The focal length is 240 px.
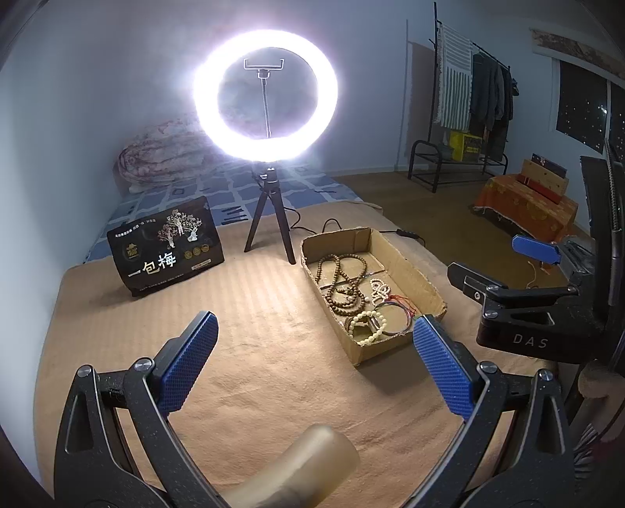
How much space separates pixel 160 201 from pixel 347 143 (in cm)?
155.1

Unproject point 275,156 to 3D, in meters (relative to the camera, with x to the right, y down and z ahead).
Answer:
(-0.072, -0.173, 0.440)

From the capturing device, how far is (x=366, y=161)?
2048 mm

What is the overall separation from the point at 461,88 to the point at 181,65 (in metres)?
2.159

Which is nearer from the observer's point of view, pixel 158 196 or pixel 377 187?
pixel 158 196

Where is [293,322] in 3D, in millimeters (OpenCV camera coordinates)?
(-33, 127, 386)

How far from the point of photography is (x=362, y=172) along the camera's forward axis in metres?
2.105

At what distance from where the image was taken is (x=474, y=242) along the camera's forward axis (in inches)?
46.77

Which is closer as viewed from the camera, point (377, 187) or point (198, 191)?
point (198, 191)

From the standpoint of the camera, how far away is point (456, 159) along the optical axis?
183.0 cm

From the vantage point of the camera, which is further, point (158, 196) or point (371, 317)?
point (158, 196)

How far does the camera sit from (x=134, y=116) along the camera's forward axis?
1030 mm

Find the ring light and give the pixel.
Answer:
(266, 106)

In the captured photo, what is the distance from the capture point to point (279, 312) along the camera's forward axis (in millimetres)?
405

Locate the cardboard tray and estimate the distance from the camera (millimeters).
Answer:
(410, 270), 416 millimeters

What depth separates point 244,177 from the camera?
1031mm

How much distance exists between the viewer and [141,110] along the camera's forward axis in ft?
3.391

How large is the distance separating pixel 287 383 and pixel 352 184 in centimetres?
175.2

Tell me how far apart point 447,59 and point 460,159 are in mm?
924

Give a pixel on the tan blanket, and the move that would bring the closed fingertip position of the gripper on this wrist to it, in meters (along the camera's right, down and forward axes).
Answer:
(274, 352), offset (-0.059, 0.126, 0.207)
